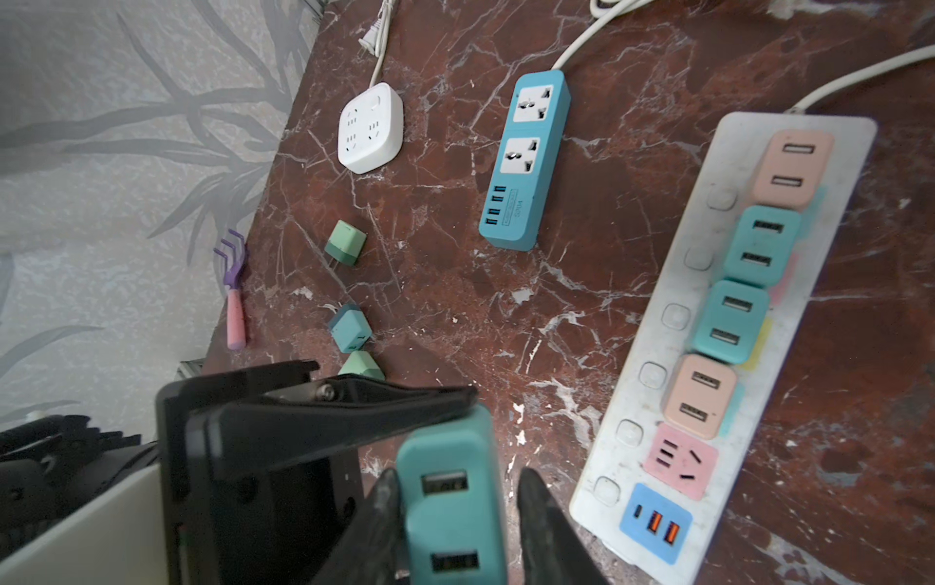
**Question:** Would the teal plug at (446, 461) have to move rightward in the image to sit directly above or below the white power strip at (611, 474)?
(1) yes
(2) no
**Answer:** 1

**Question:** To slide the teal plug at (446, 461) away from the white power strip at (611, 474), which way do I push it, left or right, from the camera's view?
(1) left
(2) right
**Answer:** 1

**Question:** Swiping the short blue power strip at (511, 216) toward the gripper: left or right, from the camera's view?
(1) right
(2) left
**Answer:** 2

